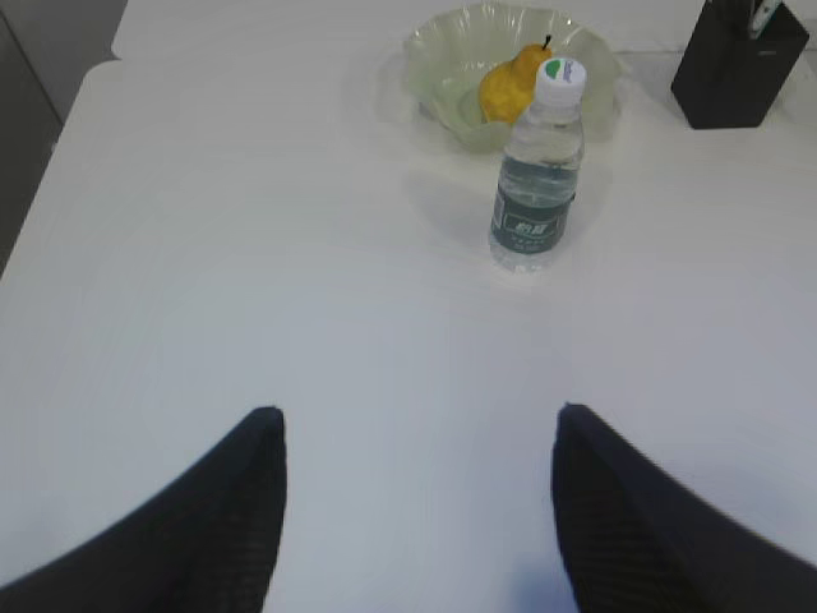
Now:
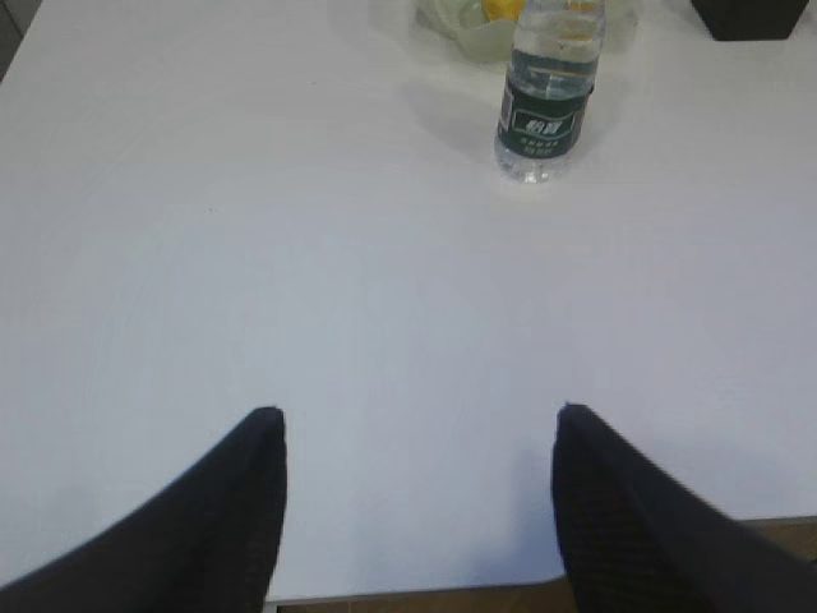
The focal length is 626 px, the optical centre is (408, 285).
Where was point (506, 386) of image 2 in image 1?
[499, 470]
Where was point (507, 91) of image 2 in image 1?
[499, 196]
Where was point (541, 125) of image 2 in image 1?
[529, 227]
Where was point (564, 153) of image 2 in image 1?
[551, 248]
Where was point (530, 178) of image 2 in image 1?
[521, 269]
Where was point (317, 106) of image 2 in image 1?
[327, 198]
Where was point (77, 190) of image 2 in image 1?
[111, 283]
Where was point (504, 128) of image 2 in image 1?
[497, 226]
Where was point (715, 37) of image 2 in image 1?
[692, 125]
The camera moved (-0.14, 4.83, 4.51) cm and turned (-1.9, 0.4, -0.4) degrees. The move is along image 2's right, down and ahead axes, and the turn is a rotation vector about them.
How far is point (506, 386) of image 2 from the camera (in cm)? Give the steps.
Same point in image 1: (499, 470)
Lens distortion: small
Corrected for the turn = (499, 470) rotated by (1.9, -0.4, 0.4) degrees = (493, 448)
Shift in y = 448 - 386 = 62 px
Pixels from centre = 448 - 285 = 163 px
Depth = (focal length · move down - pixels from centre · move ahead) / shift = (626 · 4.83 - 163 · 4.51) / 62 = (3023.58 - 735.13) / 62 = 2288.45 / 62 = 36.9 cm
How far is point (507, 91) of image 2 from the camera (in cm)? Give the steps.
Same point in image 1: (499, 196)
Lens distortion: small
Corrected for the turn = (499, 196) rotated by (1.9, -0.4, 0.4) degrees = (496, 175)
Shift in y = 175 - 91 = 84 px
Pixels from centre = 175 - 285 = -110 px
Depth = (focal length · move down - pixels from centre · move ahead) / shift = (626 · 4.83 - (-110) · 4.51) / 84 = (3023.58 - (-496.1)) / 84 = 3519.68 / 84 = 41.9 cm
